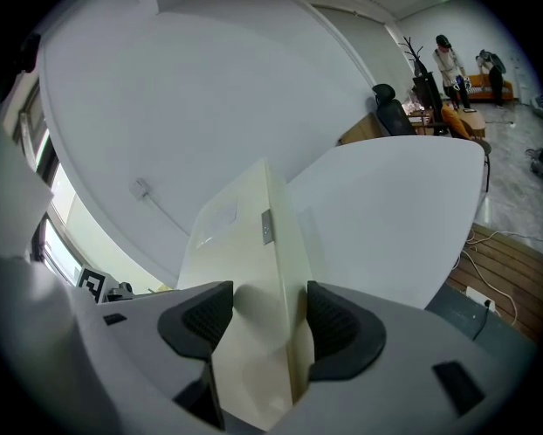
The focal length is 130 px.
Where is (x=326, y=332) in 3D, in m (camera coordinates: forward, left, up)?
(0.061, -0.033, -0.069)

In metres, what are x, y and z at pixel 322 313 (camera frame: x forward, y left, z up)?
(0.068, -0.032, -0.059)

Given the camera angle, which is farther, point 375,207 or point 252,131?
point 252,131

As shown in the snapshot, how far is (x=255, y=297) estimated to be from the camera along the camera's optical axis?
93mm

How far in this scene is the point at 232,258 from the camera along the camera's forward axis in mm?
120

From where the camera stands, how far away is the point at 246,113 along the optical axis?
0.564 m

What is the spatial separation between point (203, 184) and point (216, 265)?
1.915ft

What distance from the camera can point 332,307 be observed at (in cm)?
6.1

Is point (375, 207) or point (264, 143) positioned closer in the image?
point (375, 207)

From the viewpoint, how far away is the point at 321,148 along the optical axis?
743 millimetres

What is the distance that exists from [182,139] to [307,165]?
69.1 cm

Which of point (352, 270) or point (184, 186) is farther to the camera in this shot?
point (184, 186)

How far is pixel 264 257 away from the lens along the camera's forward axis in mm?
104

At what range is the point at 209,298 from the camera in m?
0.064

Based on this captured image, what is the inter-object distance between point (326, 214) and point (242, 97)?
715mm

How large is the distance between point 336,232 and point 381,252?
87mm

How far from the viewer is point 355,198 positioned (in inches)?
9.66
